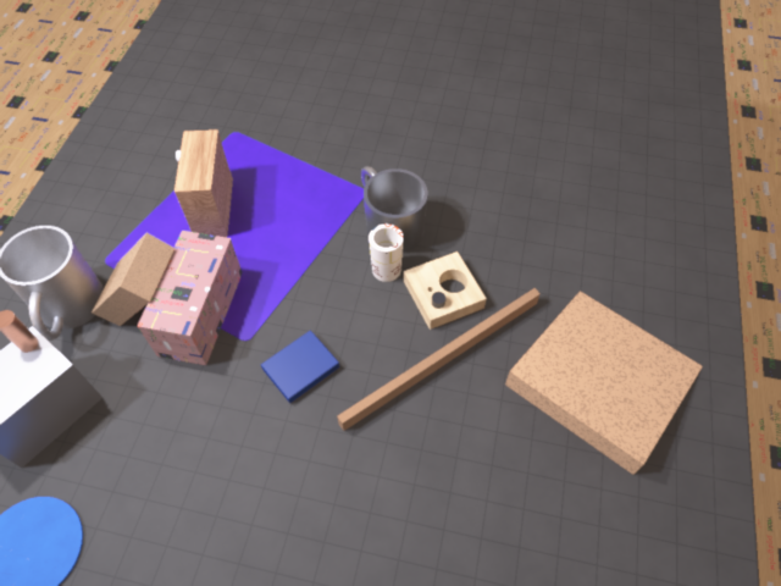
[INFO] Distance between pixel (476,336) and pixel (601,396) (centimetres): 14
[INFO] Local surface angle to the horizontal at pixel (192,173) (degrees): 0
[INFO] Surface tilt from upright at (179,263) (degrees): 90
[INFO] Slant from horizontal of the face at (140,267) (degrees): 40
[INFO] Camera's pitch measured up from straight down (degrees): 33
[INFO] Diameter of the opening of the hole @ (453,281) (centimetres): 3
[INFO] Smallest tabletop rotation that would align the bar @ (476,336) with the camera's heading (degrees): 55
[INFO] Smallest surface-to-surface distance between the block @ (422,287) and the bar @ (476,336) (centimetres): 2
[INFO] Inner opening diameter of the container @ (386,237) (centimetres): 3
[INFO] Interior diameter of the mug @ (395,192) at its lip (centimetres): 7
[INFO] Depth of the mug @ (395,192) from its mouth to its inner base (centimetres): 6
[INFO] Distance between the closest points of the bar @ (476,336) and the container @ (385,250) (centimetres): 11
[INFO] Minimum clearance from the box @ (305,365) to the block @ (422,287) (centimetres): 11
